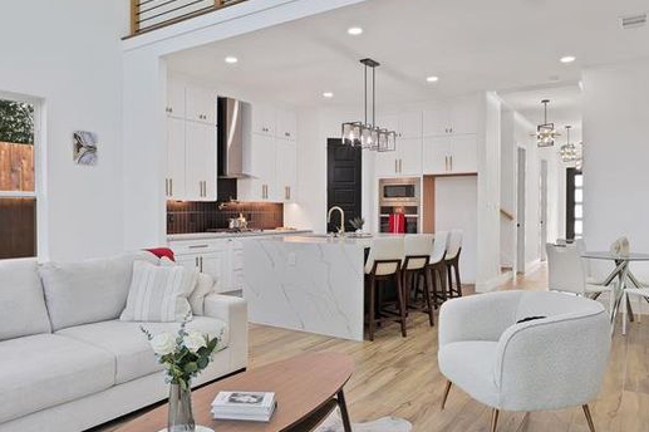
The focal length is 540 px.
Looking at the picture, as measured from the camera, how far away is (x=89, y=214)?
581 centimetres

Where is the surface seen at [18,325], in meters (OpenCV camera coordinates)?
(-1.77, 0.63, 2.99)

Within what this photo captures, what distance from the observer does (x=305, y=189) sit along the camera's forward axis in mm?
8833

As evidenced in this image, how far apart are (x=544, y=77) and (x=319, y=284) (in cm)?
402

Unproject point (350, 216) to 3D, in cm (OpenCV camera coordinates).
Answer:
(41, 1, 863)

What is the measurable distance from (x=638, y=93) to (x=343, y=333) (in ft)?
14.0

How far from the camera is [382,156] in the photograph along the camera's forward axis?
28.1 feet

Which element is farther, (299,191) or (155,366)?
(299,191)

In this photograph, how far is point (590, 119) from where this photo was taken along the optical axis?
6.37 meters

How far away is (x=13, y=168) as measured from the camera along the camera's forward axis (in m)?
5.25

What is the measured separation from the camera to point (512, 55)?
586 cm

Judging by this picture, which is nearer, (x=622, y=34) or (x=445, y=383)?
(x=445, y=383)

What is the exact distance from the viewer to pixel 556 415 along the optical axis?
3.17 m

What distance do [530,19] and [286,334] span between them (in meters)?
3.54

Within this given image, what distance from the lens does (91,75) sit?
5790mm

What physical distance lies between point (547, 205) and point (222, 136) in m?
8.45

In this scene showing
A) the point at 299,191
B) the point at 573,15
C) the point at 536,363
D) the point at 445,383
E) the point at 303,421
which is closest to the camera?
the point at 303,421

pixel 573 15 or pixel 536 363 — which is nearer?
pixel 536 363

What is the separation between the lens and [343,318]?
497 centimetres

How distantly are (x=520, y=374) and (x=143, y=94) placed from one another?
494cm

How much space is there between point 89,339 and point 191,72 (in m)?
4.40

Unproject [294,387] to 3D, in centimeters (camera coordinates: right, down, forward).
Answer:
(-14, 77, 239)

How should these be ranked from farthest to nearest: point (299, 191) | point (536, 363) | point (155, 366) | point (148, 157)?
1. point (299, 191)
2. point (148, 157)
3. point (155, 366)
4. point (536, 363)
